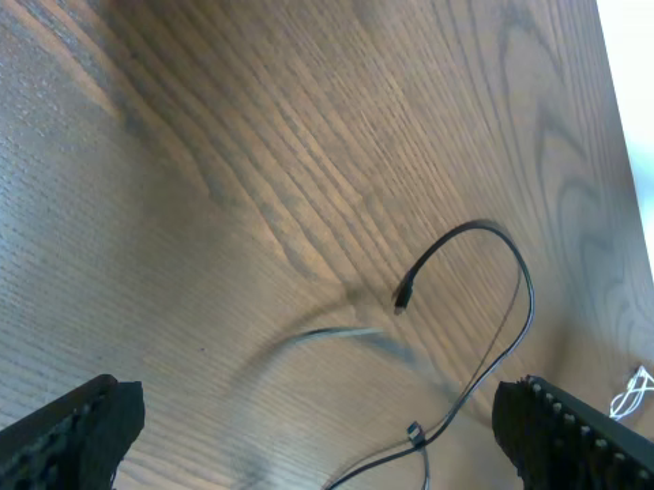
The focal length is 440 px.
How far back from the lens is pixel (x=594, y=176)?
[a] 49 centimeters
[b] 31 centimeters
a
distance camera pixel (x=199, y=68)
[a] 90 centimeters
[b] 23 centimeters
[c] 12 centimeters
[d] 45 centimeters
b
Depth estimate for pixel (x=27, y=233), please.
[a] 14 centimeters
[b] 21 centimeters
b
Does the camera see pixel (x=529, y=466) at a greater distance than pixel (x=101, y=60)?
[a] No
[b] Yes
a
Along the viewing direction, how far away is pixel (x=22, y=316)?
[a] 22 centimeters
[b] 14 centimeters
a
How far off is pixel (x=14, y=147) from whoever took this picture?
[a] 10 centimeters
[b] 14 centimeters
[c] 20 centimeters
c
